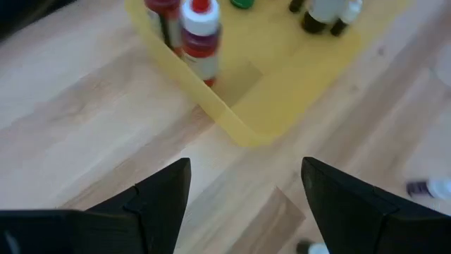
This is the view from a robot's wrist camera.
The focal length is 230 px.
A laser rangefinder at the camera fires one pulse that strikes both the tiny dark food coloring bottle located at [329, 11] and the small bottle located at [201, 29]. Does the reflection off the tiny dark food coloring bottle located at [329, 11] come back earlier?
no

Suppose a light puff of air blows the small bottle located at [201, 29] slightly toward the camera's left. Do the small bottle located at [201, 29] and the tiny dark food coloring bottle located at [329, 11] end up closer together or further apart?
further apart

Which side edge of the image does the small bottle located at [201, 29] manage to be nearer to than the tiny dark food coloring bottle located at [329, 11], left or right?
left

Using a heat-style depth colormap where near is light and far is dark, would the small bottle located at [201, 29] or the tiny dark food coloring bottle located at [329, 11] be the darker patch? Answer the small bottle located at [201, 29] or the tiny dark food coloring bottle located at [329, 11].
the tiny dark food coloring bottle

